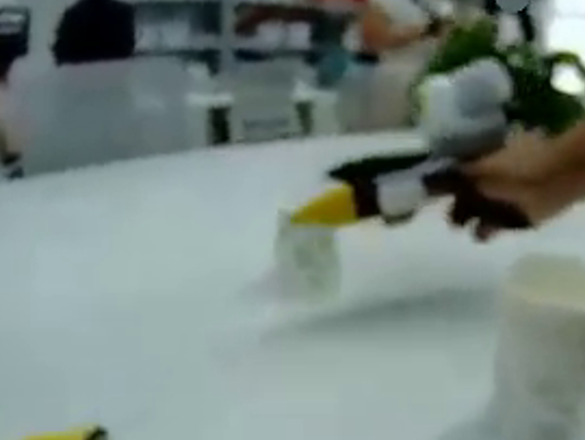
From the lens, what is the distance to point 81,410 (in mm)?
277

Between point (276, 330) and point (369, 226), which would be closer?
point (276, 330)

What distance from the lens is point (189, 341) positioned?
363 millimetres

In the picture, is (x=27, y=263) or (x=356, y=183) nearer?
(x=356, y=183)

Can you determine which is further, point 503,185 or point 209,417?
point 503,185

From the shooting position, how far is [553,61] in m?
0.712

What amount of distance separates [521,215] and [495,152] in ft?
0.211

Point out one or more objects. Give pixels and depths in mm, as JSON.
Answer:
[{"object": "smaller cup", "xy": [308, 256], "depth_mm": 417}, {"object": "white paper cup", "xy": [557, 332], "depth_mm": 191}, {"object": "white table", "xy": [157, 354], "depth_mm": 344}, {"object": "potted plant", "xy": [523, 83], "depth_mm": 704}]

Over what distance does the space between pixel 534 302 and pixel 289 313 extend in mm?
241

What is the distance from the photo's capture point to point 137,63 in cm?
111.2

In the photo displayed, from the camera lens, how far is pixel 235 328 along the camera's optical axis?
0.380m

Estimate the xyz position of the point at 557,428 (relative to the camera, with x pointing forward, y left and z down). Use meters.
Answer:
(0.217, -0.152, 0.122)

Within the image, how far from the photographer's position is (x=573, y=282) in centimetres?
21.7

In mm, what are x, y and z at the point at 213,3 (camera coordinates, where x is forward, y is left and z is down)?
(4921, 980, -2511)

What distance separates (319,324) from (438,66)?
0.621 metres

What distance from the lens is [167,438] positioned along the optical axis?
25.7cm

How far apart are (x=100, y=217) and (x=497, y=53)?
755mm

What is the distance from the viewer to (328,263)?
42.5 cm
